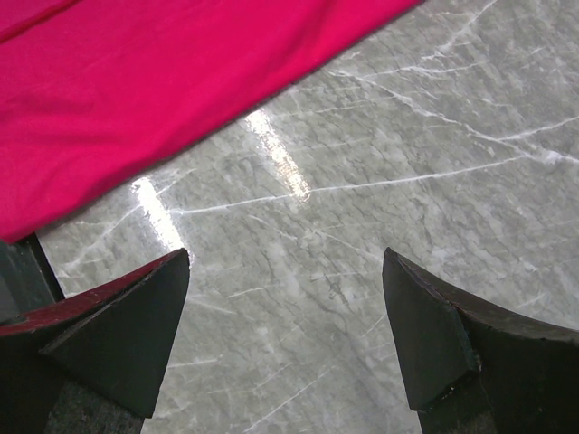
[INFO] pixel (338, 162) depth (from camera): 13 inches
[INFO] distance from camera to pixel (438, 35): 13 inches
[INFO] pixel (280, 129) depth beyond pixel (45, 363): 10 inches
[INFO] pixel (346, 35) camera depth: 13 inches
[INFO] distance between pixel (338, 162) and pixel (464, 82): 6 inches
